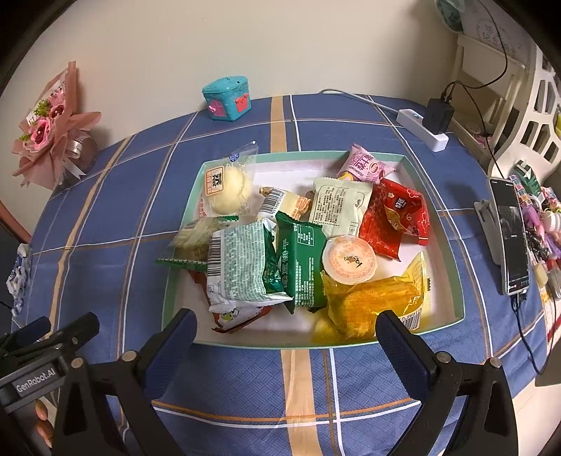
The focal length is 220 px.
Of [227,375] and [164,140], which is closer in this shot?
[227,375]

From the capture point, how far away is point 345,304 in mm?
154

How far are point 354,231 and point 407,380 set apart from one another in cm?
15.1

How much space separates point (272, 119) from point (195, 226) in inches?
11.00

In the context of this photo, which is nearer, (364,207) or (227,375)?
(227,375)

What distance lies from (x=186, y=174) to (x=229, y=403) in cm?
32.2

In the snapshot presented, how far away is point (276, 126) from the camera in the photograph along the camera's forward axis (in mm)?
349

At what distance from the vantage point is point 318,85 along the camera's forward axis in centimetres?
41.6

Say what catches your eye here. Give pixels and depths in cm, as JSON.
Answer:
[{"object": "green tray", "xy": [442, 250], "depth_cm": 19.1}]

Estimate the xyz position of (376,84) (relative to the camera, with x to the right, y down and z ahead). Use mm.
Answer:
(238, -417, 400)

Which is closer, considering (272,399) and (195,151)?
(272,399)

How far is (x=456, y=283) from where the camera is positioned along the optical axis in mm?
166

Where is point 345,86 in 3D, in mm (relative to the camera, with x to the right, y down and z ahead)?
(154, -402, 413)

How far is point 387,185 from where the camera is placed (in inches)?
7.32

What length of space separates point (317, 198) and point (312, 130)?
0.641ft

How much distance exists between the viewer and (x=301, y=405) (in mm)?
152

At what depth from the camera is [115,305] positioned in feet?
0.69

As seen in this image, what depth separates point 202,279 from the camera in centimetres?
19.5
